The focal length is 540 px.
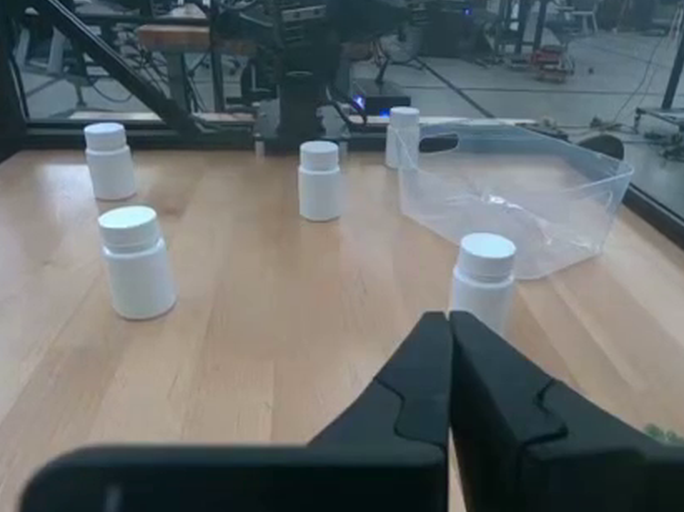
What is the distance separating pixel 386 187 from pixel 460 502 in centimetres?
40.6

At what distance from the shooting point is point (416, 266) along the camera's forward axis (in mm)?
449

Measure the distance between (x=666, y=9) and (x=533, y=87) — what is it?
1.03 meters

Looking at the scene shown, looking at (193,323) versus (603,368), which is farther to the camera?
(193,323)

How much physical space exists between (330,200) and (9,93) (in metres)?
0.43

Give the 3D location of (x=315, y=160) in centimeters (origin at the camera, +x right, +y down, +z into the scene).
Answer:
(-2.3, -8.8, 50.2)

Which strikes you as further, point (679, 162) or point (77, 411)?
point (679, 162)

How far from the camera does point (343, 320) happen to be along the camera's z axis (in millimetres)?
383

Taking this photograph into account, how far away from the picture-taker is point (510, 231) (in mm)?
431

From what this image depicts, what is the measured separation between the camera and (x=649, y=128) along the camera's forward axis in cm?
374.2

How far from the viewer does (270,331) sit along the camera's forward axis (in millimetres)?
371

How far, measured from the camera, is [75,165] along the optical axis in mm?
641

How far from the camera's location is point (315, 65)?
0.67 meters

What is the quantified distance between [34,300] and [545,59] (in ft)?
14.64

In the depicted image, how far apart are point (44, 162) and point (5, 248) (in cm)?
21.7

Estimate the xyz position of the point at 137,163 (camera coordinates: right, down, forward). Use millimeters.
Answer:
(-237, -108, 653)

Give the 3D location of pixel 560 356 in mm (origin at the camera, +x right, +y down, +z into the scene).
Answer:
(145, 67, 347)

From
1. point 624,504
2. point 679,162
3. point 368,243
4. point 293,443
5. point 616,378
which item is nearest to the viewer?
point 624,504

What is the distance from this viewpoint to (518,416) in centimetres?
6.4

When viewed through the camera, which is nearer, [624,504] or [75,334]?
[624,504]

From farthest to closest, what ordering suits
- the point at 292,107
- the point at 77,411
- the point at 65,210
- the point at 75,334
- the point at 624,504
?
the point at 292,107, the point at 65,210, the point at 75,334, the point at 77,411, the point at 624,504

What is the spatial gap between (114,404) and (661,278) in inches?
16.65

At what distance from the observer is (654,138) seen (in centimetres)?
371.7
